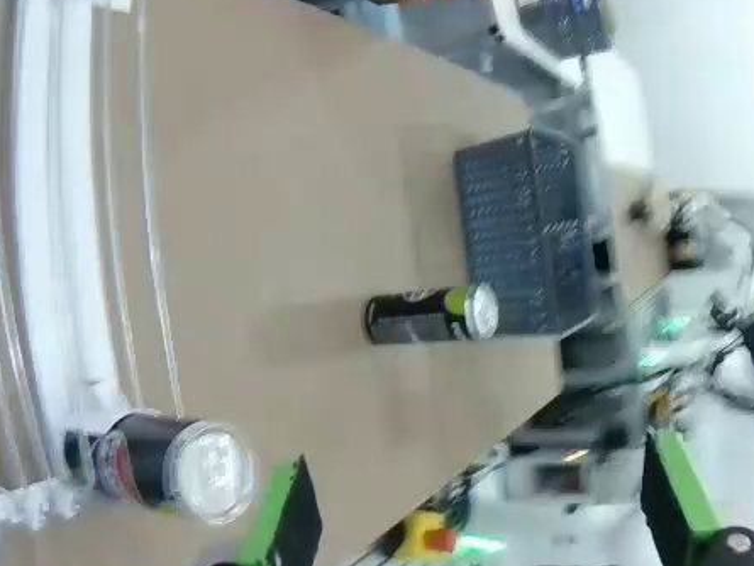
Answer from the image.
Give the true size of the mid-table can at column 431, row 316 along its longest axis.
[A] 74 millimeters
[B] 150 millimeters
B
Tell me how far into the scene the dispenser can at column 161, row 465 sits, measured from the camera.
[A] 137 millimeters
[B] 278 millimeters
B
Quick one: is the mid-table can at column 431, row 316 under 30 millimeters wide?
[A] No
[B] Yes
A
